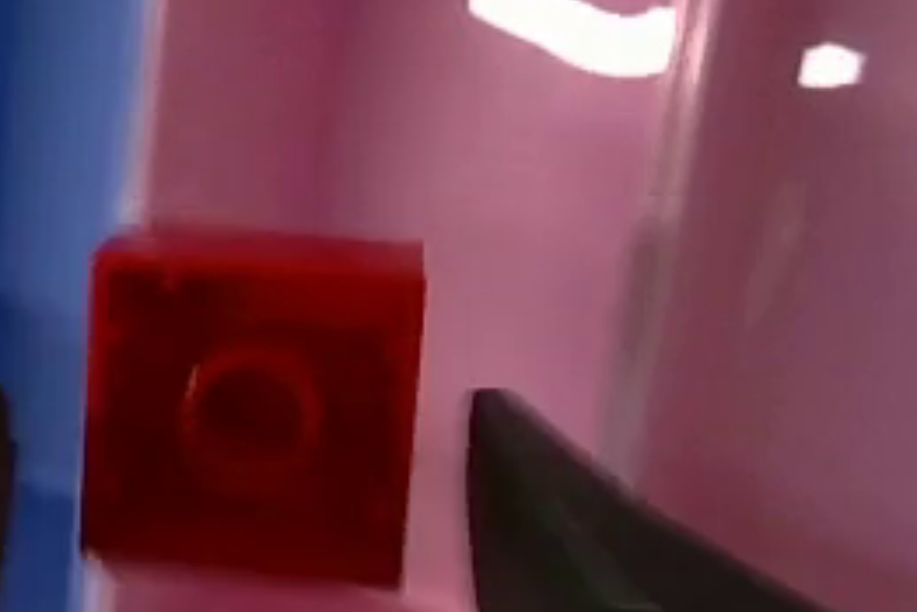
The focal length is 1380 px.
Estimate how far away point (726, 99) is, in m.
0.18
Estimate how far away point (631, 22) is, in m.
0.23
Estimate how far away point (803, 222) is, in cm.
22.3
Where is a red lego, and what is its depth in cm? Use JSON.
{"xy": [250, 407], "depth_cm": 13.6}
